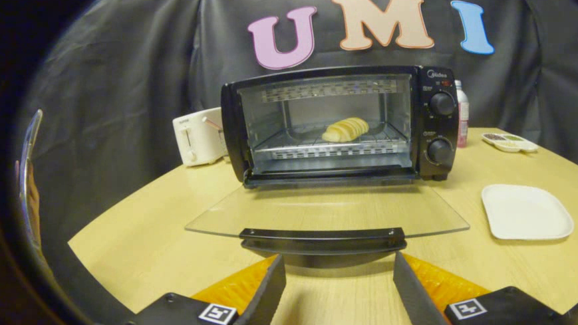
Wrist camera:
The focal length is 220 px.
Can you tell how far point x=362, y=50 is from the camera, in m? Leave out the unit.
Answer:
0.638
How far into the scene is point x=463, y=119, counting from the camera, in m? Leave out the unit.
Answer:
0.401
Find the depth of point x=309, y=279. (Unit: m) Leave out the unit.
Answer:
0.167
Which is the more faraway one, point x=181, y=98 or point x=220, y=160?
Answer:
point x=181, y=98
